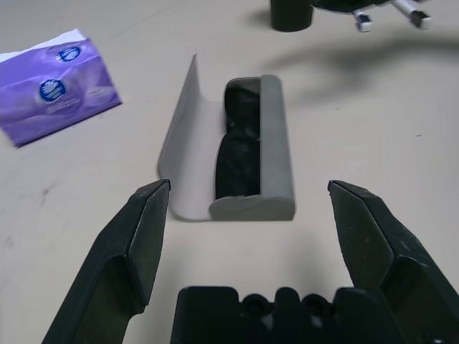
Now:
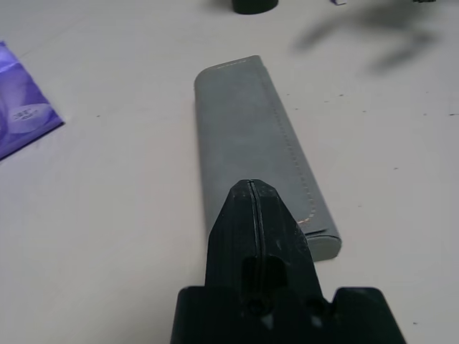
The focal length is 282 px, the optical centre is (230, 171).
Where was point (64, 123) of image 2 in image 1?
[121, 103]
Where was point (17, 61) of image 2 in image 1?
[97, 55]
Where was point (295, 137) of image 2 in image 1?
[283, 134]
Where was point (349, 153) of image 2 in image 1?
[326, 153]
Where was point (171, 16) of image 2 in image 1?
[218, 25]
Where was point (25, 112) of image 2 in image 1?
[97, 91]
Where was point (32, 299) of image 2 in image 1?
[89, 215]
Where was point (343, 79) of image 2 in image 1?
[341, 97]
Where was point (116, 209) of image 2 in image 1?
[150, 168]
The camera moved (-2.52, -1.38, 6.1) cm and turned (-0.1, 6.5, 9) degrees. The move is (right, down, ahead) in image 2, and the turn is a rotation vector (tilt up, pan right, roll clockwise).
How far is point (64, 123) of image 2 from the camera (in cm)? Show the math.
In image 1: (121, 103)
Lens distortion: small
Without the rotation = (121, 103) rotated by (0.1, -6.5, -9) degrees = (72, 120)
Shift in x = 72 - 64 = 8 px, too small to triangulate
Estimated depth ≈ 24.9 cm
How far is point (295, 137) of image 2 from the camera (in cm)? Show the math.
In image 1: (283, 134)
Lens distortion: small
Without the rotation = (283, 134) rotated by (0.1, -6.5, -9) degrees = (244, 129)
Shift in x = 244 - 295 = -51 px
Pixels from centre = 244 - 230 = 14 px
Depth = (focal length · move right - pixels from centre · move ahead) / shift = (282 · (-2.52) - 14 · 6.1) / (-51) = (-710.64 - 85.4) / (-51) = -796.04 / (-51) = 15.6 cm
